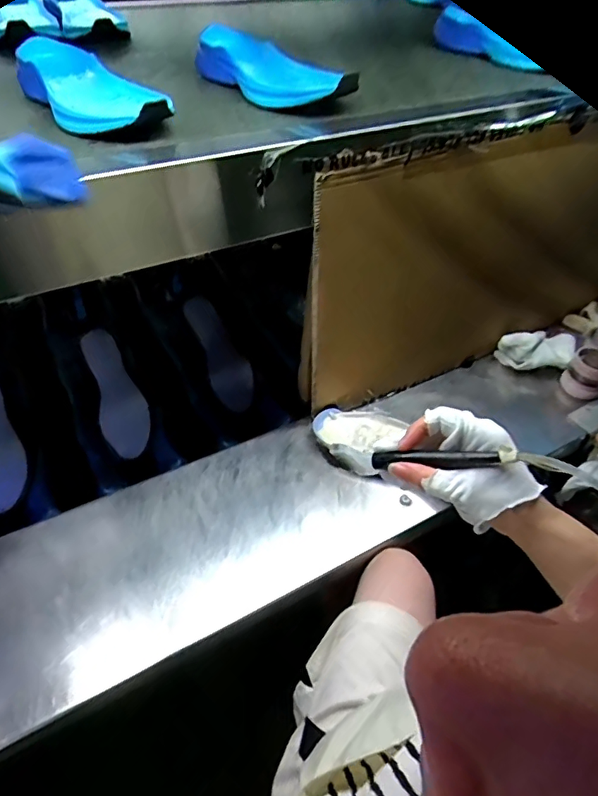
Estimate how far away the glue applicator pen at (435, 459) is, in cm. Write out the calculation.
Opposite edges: (372, 459), (516, 461)
True span across the line of sight ≈ 11.4 cm
Apparent span = √((516 - 372)² + (461 - 459)²) = 144 px
Focal length ≈ 510 px
Depth = focal length × true span / apparent span = 510 × 11.4 / 144 = 40.4 cm
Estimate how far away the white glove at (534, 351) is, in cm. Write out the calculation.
Opposite edges: (493, 352), (575, 351)
True span across the line of sight ≈ 14.1 cm
Apparent span = √((575 - 493)² + (352 - 351)²) = 82 px
Depth = focal length × true span / apparent span = 510 × 14.1 / 82 = 87.7 cm
